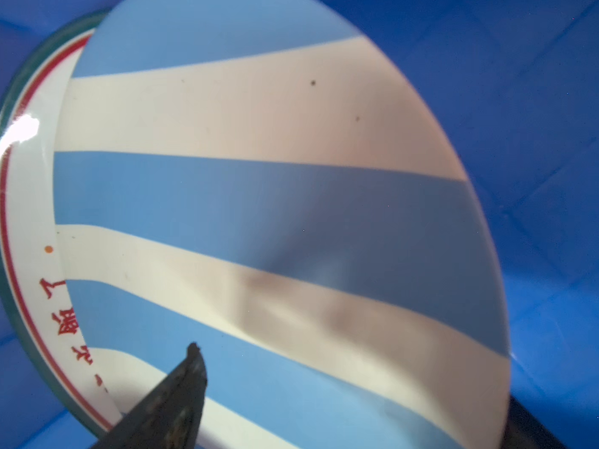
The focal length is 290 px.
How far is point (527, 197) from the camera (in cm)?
11.0
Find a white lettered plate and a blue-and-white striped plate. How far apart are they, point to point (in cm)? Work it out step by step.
White lettered plate: at (30, 214), depth ≈ 14.6 cm
Blue-and-white striped plate: at (271, 197), depth ≈ 9.0 cm
Gap in the image plane ≈ 13.5 cm
Depth gap = 14.6 - 9.0 = 5.6 cm
Total distance = √(gap in the image plane² + depth gap²) = √(13.5² + 5.6²) = 14.6 cm
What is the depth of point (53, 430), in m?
0.17
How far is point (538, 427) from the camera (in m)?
0.07
